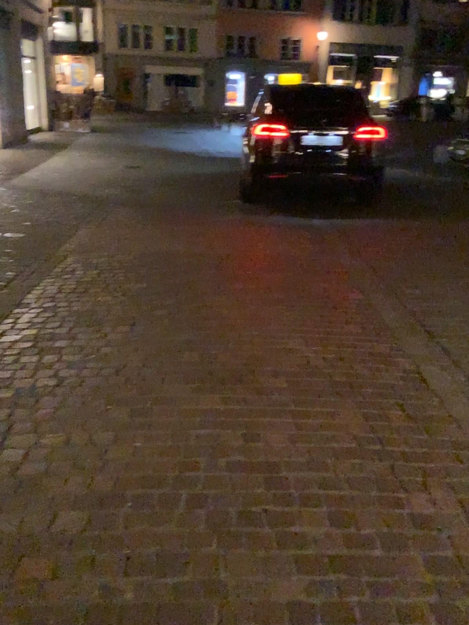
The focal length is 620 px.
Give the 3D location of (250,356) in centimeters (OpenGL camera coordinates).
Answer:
(9, -25, -351)

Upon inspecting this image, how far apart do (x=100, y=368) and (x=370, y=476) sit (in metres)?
1.58

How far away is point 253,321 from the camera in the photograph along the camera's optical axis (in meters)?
4.05

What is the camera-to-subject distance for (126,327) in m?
3.92

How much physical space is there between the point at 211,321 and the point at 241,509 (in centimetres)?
193

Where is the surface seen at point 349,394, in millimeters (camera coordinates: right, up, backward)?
(579, -413, -3120)

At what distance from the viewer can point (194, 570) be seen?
6.30 ft

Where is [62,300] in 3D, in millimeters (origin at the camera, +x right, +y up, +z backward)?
(-1222, 83, -4415)

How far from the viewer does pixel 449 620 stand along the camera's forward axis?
5.82ft

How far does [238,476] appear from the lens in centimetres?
241

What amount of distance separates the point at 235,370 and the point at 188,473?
38.2 inches

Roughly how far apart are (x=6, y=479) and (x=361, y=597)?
4.50 ft

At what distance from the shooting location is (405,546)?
6.74 ft

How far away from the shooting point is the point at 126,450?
2.57 meters

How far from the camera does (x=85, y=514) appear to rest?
2.17 meters

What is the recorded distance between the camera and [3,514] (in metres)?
2.17

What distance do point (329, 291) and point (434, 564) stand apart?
289 cm
